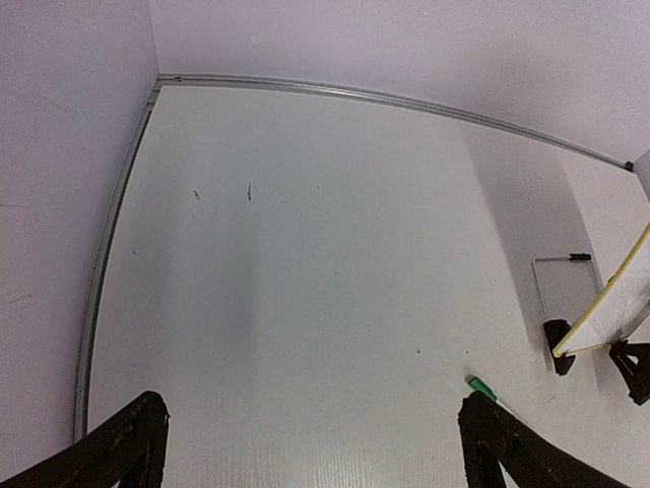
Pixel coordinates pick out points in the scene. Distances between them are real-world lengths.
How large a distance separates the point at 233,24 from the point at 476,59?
38.7cm

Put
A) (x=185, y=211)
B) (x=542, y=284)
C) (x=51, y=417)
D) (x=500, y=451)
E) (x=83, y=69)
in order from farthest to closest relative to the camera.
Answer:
(x=542, y=284)
(x=185, y=211)
(x=83, y=69)
(x=51, y=417)
(x=500, y=451)

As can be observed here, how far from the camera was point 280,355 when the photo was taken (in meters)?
0.329

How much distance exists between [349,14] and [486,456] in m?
0.513

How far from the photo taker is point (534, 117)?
0.570 meters

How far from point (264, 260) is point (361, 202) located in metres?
0.140

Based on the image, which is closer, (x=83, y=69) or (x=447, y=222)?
(x=83, y=69)

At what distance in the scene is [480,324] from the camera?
1.236 feet

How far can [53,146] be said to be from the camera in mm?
243

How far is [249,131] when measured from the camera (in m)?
0.446

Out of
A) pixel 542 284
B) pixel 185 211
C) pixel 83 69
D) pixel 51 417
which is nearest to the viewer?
pixel 51 417

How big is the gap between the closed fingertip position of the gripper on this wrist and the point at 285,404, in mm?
243

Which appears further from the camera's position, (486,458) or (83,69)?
(83,69)

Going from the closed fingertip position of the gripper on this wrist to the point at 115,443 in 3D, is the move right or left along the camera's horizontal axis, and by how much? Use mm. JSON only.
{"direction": "left", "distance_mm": 48}

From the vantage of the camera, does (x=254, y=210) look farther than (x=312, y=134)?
No

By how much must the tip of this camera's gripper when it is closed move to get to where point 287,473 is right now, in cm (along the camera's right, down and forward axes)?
(-2.7, 17.3, 18.3)

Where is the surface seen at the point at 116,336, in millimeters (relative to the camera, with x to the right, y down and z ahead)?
(-206, 101, 307)

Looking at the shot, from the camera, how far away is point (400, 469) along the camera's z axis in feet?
0.958

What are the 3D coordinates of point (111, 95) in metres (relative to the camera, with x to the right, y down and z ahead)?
(-0.246, -0.171, 0.341)

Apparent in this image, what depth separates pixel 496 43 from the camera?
441 mm

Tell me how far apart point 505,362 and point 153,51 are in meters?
0.658

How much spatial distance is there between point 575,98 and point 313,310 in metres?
0.645

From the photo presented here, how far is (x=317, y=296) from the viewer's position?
36.2 centimetres

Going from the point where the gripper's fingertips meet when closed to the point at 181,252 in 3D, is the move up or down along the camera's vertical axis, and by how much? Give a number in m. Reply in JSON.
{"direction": "up", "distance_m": 0.036}

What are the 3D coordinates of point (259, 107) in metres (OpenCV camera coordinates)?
(-0.082, -0.187, 0.469)

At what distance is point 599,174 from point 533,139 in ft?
0.679

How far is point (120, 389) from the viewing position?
0.284m
